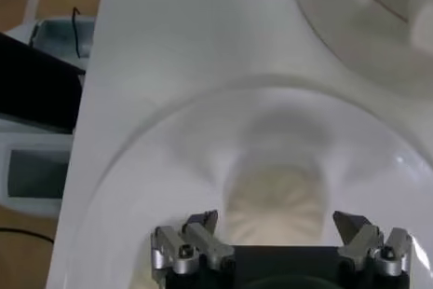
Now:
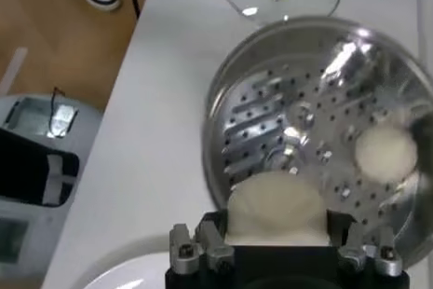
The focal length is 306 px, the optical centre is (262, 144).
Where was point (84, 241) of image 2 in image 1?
[117, 101]
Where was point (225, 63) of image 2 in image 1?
out of view
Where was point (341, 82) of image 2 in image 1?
out of view
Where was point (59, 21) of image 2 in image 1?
out of view
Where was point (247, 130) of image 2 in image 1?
out of view
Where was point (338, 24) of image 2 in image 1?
out of view
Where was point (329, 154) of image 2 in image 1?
out of view
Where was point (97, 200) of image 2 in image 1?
[127, 42]
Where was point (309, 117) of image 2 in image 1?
out of view
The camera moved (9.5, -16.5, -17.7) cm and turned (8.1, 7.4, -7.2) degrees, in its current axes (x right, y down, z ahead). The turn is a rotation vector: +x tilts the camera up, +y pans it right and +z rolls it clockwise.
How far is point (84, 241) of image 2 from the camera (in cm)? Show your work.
Match in image 1: (117, 101)
Lens distortion: small
With the camera's turn undone = (117, 101) rotated by (-8.1, -7.4, 7.2) degrees = (72, 122)
Disparity in y = 122 - 241 = -119 px
Pixels from centre = 122 - 144 = -22 px
Depth = (focal length * move down - pixels from centre * move ahead) / disparity = (306 * (-16.5) - (-22) * (-17.7)) / (-119) = (-5049 - 389.4) / (-119) = -5438.4 / (-119) = 45.7 cm
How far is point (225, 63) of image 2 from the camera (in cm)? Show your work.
Match in image 1: out of view, so can't triangulate
Depth by eye ~ 33.5 cm
